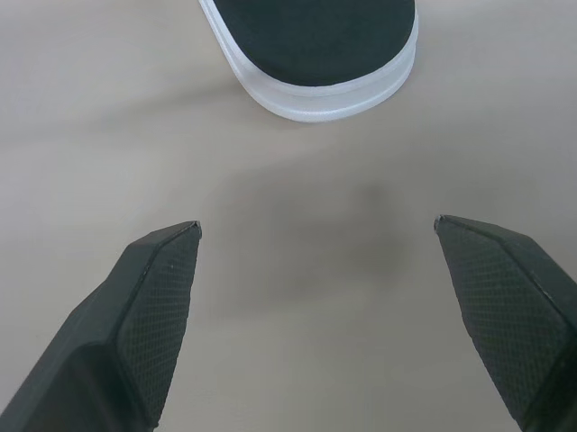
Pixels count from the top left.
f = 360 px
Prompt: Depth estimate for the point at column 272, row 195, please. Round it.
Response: about 13 centimetres

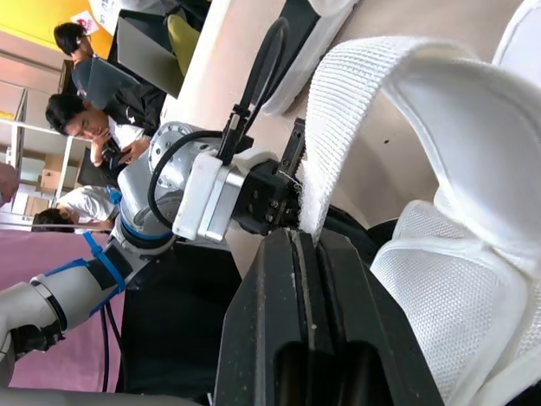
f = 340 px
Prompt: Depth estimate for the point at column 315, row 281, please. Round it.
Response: about 7 centimetres

